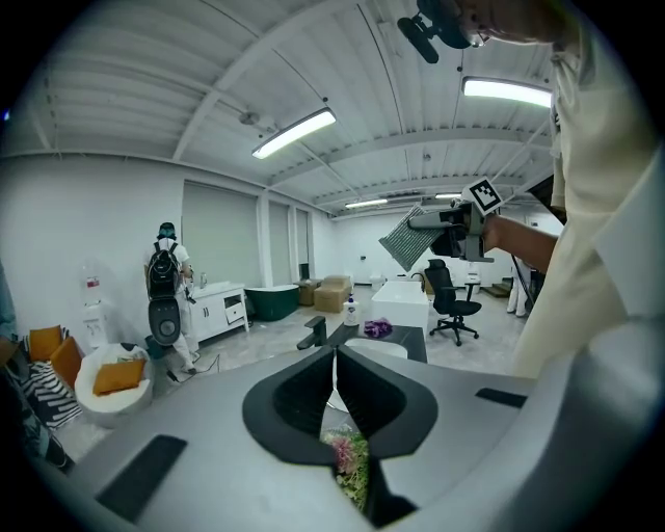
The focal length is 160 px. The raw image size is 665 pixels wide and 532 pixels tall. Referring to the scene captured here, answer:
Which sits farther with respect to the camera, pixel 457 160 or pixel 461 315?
pixel 457 160

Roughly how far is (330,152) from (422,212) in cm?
270.0

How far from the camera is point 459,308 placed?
1.698 m

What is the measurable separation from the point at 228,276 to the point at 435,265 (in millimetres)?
3648

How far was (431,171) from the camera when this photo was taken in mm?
2772

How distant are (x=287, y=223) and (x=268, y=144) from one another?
258.4 cm

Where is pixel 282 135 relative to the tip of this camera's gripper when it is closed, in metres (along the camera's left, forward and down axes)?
(0.555, 1.289, -1.520)

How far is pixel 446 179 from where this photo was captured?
2.856 m

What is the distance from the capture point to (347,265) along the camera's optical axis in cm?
568.5

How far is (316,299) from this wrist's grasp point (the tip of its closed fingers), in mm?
3265

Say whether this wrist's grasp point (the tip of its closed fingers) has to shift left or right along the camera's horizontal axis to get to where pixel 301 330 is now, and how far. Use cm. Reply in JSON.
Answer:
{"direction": "left", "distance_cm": 48.8}

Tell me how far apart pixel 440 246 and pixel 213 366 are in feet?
7.541

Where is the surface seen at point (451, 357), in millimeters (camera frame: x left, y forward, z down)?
(-1372, 1386, 1039)

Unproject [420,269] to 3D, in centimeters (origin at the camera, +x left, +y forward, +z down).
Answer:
(-282.2, 459.6, 7.6)

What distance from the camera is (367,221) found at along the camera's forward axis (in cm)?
519.7

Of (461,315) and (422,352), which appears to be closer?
(422,352)

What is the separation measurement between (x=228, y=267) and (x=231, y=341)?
1355 mm

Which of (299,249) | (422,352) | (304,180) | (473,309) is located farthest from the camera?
(299,249)

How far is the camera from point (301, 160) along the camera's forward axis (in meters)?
2.470

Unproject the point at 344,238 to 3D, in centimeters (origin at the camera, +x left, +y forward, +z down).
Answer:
(-47.3, 561.4, -104.6)

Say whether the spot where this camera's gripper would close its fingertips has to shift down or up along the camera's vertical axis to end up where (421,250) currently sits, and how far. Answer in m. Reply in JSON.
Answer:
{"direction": "up", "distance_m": 0.086}

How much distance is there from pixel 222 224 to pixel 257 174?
1217 millimetres

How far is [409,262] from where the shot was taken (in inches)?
11.73

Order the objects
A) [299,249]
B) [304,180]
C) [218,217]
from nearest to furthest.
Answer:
[218,217] < [304,180] < [299,249]

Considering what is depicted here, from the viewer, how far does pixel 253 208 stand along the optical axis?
3.103 metres

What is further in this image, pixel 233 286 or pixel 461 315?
pixel 233 286

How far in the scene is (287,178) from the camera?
2784 mm
